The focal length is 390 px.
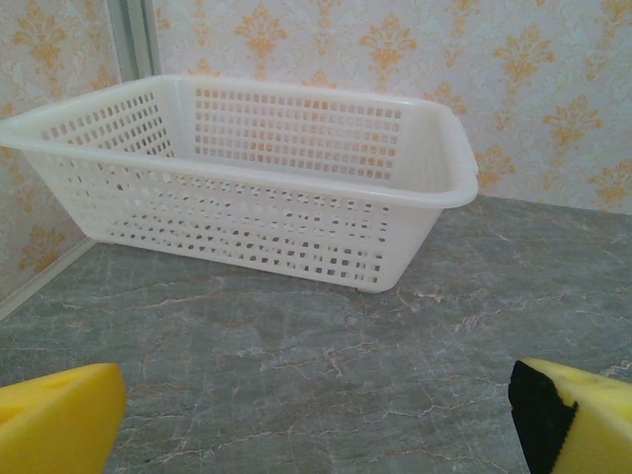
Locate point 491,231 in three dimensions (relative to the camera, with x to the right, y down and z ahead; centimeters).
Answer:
(18.8, -0.7, 40.4)

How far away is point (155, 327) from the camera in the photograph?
265 millimetres

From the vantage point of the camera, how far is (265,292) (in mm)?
302

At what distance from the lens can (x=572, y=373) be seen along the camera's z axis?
0.08 m

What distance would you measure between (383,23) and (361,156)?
0.14 m

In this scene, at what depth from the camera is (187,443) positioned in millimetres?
199

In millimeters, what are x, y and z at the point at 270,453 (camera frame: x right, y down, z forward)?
(-21, 110, 197)

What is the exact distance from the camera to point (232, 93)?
466mm

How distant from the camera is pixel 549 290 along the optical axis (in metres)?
0.32

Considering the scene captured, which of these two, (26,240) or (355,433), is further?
(26,240)

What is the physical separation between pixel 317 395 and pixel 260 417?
3.5cm

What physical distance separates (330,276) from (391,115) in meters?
0.23

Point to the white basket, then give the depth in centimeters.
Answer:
[247,178], 23.3 centimeters

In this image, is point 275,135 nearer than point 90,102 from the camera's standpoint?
No

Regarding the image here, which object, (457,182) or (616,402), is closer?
(616,402)

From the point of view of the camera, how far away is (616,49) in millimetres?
386

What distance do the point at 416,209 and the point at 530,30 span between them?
303 millimetres

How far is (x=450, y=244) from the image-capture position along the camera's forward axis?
1.240 ft
